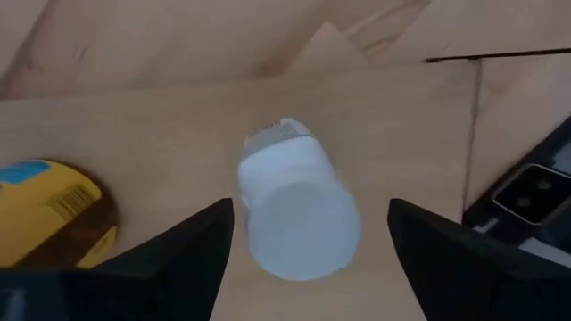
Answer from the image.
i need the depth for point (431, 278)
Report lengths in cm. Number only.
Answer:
8
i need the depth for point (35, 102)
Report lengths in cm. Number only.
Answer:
16
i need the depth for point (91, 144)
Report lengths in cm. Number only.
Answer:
16
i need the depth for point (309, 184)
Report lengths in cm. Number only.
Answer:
9
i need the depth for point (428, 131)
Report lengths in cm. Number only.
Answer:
18
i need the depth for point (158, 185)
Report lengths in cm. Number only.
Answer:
17
